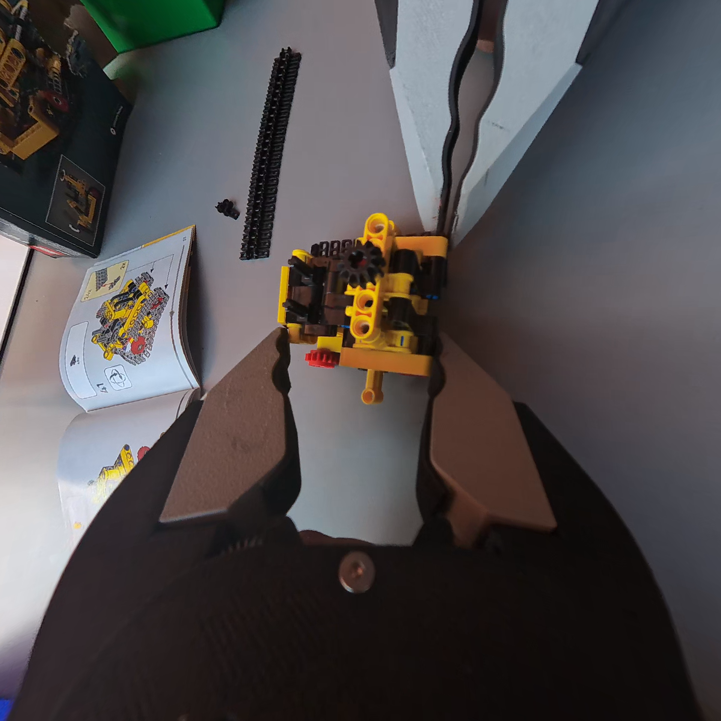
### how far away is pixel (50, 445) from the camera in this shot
22.4 cm

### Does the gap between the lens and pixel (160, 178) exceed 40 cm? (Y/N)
N

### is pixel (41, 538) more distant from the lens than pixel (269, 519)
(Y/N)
Y

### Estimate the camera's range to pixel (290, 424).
8.3 cm

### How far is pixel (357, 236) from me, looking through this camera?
17.7 cm

